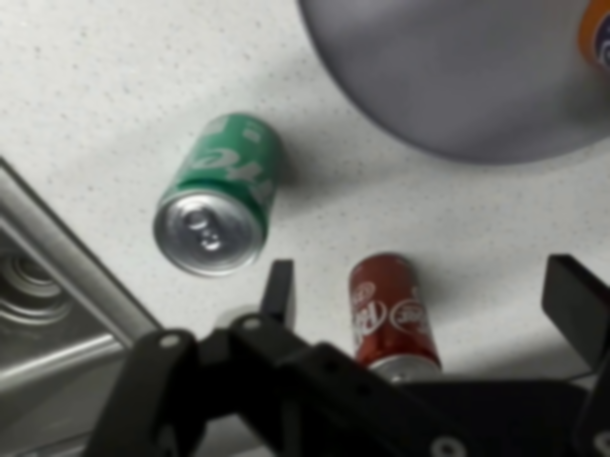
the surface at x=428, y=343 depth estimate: 29.7 cm
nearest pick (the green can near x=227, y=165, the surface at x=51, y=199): the green can near x=227, y=165
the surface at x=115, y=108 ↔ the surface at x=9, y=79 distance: 6.3 cm
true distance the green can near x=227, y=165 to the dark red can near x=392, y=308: 15.1 cm
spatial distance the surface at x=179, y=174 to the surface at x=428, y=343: 18.6 cm
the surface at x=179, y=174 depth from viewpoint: 24.0 cm
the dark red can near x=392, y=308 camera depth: 31.4 cm
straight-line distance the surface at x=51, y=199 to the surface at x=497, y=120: 31.8 cm
